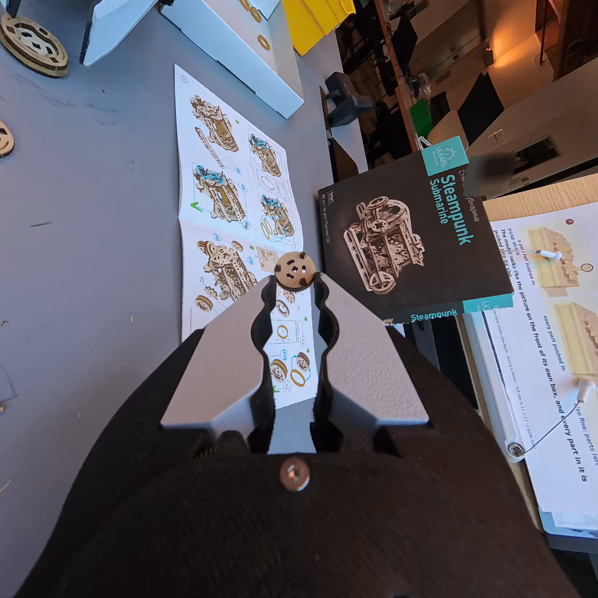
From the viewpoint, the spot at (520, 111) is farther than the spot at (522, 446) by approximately 3687 mm.
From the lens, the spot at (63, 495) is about 111 mm away.
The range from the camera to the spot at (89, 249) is 142 mm.
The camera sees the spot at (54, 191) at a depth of 136 mm.
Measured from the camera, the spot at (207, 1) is 282 mm away.
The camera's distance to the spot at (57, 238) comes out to 132 mm.
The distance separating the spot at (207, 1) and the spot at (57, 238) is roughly 338 mm.
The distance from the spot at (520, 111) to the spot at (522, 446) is 5782 mm.
